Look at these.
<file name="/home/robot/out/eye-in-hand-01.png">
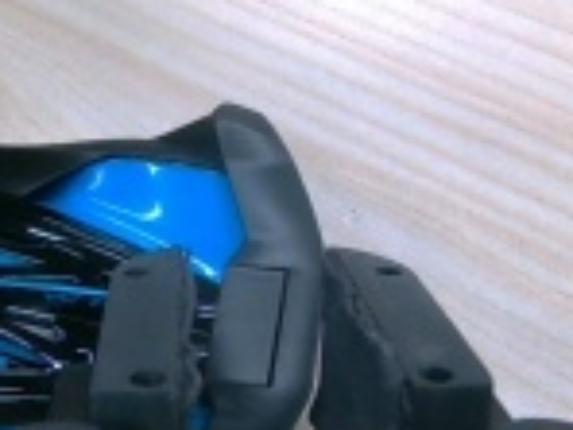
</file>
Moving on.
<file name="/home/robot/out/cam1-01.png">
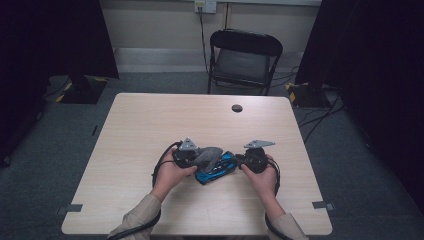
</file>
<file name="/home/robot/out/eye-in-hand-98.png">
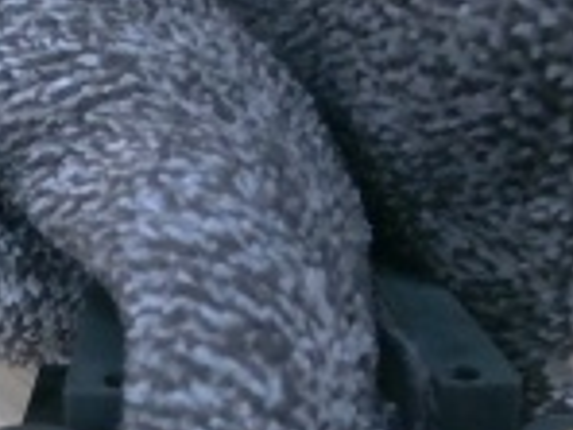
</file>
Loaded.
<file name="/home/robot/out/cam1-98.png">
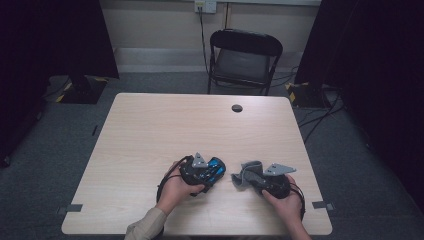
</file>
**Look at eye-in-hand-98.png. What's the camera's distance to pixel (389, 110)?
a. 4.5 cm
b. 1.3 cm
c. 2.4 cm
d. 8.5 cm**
d

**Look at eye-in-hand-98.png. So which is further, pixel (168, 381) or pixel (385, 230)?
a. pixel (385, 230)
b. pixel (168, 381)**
a

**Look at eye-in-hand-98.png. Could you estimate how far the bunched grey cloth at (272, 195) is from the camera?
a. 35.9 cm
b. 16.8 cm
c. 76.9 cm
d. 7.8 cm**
d

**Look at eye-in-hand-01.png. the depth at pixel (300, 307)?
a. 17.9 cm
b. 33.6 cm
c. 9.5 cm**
c

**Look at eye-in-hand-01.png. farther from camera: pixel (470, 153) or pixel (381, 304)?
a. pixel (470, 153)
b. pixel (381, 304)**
a

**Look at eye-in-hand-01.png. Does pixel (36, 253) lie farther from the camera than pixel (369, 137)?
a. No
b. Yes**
a

